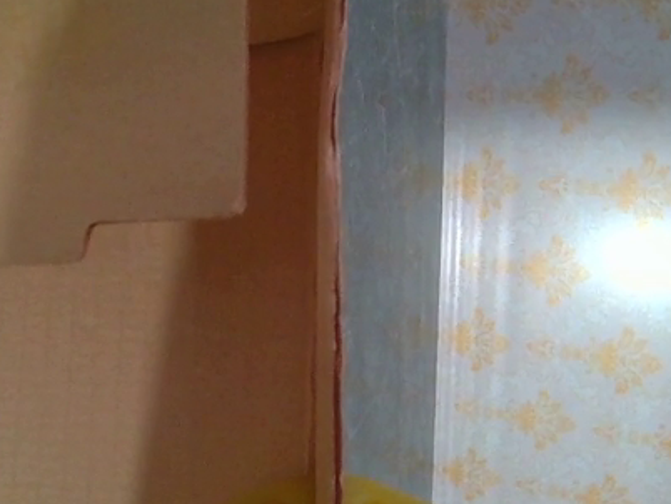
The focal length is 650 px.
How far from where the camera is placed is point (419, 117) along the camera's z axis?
0.484 m

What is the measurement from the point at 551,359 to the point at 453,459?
147 millimetres

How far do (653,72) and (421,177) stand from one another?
0.609 feet

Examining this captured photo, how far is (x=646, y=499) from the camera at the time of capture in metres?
0.568

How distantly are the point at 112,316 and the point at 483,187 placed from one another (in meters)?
0.480

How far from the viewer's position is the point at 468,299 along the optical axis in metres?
0.586

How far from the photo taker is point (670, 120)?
486 mm

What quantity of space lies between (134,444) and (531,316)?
1.660 ft

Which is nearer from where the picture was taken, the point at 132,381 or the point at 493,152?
the point at 132,381

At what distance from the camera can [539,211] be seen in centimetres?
54.1

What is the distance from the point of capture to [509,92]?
52.5 cm

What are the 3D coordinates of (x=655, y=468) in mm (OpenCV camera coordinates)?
(275, 186, 558)

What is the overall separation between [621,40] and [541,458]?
365 millimetres

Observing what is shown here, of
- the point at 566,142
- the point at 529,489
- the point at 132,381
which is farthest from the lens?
the point at 529,489

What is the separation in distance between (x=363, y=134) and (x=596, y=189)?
235 mm

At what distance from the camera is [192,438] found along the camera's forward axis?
103mm

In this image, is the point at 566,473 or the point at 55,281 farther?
the point at 566,473

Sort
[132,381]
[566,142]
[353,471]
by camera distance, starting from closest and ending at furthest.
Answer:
1. [132,381]
2. [353,471]
3. [566,142]

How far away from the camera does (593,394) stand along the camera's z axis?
563mm

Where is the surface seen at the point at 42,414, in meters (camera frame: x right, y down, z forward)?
(-0.048, 0.027, 0.106)

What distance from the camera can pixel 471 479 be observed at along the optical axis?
0.633 m

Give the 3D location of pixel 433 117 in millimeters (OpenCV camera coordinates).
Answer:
(77, -106, 518)

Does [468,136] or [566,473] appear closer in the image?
[468,136]
